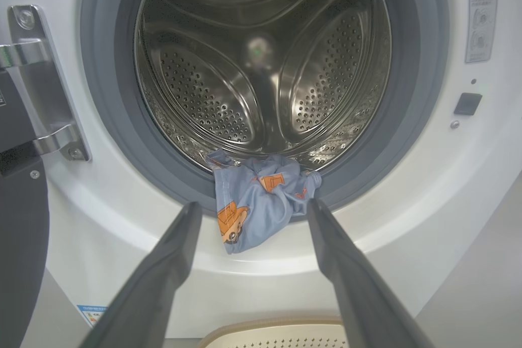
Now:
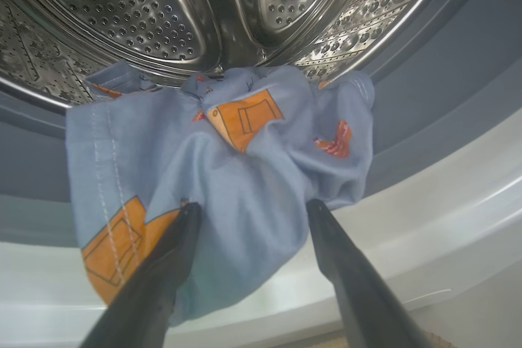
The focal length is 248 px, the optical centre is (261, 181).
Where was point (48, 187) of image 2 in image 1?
[208, 189]
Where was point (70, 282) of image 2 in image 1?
hidden
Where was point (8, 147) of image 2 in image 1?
[196, 175]
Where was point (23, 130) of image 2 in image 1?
[197, 169]
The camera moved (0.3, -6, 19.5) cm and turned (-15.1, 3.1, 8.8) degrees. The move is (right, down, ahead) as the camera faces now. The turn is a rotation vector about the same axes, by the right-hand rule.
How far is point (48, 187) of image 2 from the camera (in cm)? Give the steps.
Match in image 1: (208, 189)
Lens distortion: too large to triangulate
Depth by eye ≈ 9.8 cm
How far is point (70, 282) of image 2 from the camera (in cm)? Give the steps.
Match in image 1: hidden, so can't triangulate
Depth by eye ≈ 13.2 cm
